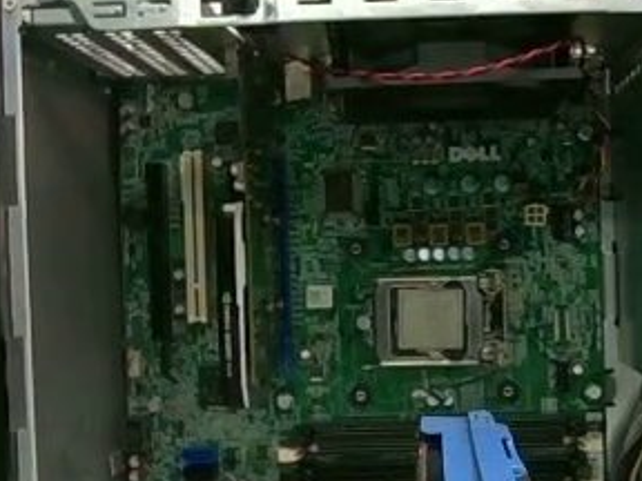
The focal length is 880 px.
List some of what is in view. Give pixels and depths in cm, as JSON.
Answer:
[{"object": "motherboard", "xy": [413, 299], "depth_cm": 43.7}]

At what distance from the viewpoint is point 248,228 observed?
1.254 feet

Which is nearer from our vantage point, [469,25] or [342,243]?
[469,25]

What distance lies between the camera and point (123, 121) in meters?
0.464

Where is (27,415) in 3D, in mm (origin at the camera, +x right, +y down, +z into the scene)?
(-98, 60, 311)

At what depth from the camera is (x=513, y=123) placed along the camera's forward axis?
1.438ft

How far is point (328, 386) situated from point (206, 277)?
0.268 feet

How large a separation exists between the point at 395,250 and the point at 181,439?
0.145 meters

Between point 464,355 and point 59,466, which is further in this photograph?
point 464,355

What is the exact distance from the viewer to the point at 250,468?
0.451 metres

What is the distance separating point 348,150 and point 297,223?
0.045 m

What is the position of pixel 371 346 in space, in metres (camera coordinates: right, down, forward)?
(0.026, 0.053, 0.443)

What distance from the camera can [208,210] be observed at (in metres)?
0.449

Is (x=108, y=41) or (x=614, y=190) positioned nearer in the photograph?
(x=108, y=41)

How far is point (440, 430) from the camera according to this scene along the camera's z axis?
23.1 cm

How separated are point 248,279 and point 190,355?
91 millimetres

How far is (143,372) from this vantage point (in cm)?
45.9

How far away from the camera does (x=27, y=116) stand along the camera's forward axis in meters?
0.322
